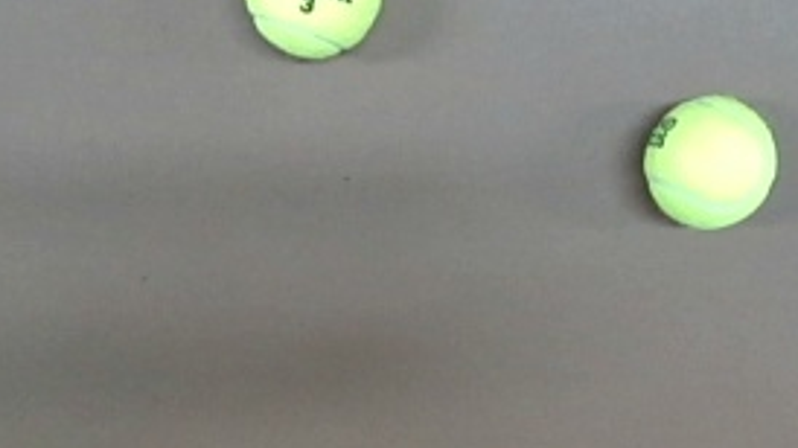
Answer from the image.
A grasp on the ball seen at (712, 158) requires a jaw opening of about 0.066 meters.
